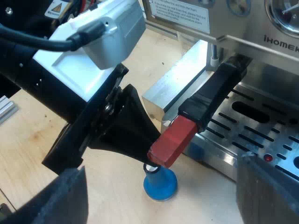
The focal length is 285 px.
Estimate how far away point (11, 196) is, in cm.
47.8
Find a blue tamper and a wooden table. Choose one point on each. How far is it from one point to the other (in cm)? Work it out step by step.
Blue tamper: pixel (160, 182), depth ≈ 40.1 cm
Wooden table: pixel (38, 135), depth ≈ 54.6 cm
Gap across the image ≈ 23.6 cm
Depth gap = 54.6 - 40.1 = 14.5 cm
Total distance = √(gap across the image² + depth gap²) = √(23.6² + 14.5²) = 27.7 cm
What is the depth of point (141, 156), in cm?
25.8
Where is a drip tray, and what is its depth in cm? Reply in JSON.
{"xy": [261, 126], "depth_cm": 39.8}
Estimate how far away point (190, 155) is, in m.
0.433
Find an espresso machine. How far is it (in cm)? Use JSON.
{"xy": [275, 42], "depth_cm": 21.7}
